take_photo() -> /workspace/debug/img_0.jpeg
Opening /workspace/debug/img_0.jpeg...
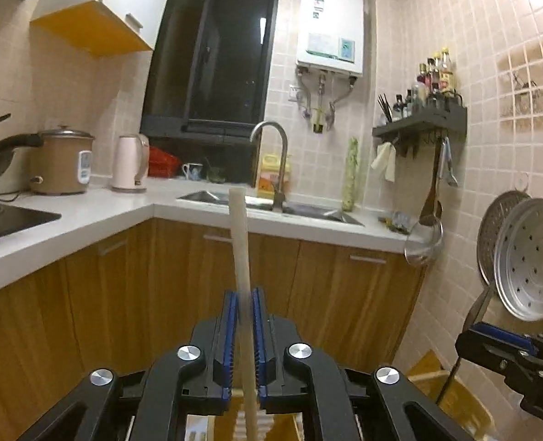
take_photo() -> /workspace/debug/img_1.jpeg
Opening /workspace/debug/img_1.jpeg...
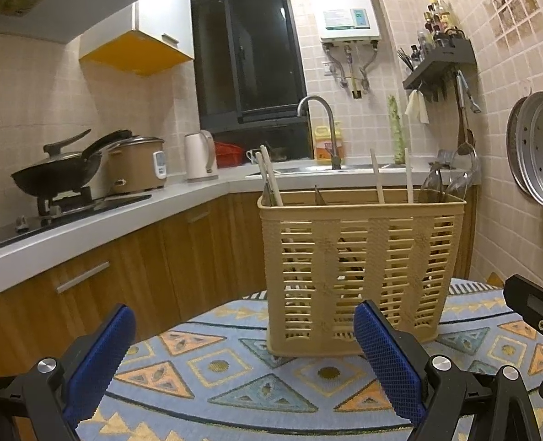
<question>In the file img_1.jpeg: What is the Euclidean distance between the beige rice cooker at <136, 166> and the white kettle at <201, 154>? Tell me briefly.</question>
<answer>Straight line: 32.7 cm.</answer>
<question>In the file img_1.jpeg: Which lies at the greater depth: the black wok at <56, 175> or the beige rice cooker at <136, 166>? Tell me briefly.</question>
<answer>That's the beige rice cooker.</answer>
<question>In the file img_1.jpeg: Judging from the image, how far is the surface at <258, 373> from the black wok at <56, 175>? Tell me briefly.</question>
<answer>About 74.1 cm apart.</answer>
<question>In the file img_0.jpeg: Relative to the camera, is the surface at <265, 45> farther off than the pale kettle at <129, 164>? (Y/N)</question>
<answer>Y</answer>
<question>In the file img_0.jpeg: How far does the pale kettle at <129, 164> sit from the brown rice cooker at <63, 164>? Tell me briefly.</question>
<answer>Approximately 29.5 cm.</answer>
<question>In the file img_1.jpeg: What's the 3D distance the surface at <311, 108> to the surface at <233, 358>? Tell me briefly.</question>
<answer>They're about 152.9 cm apart.</answer>
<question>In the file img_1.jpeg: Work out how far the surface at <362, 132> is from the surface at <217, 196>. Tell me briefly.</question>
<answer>Looks like 96.0 cm.</answer>
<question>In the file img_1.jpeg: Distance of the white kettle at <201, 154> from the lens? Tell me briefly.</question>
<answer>I'd say 130.1 cm.</answer>
